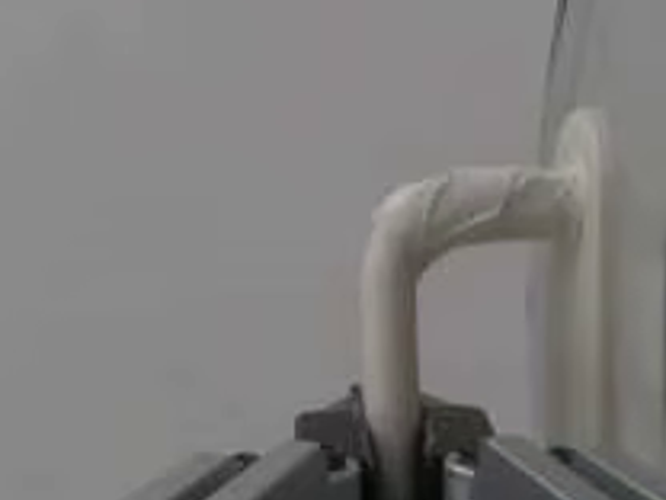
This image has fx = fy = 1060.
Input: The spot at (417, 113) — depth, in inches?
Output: about 20.4 inches
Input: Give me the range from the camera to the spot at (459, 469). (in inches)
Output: about 8.0 inches
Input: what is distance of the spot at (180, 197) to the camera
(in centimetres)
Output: about 51.3 centimetres
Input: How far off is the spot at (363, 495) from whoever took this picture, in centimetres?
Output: about 20.8 centimetres
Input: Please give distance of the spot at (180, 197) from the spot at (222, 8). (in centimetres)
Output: about 9.4 centimetres
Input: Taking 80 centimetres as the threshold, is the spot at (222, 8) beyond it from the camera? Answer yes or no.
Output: no
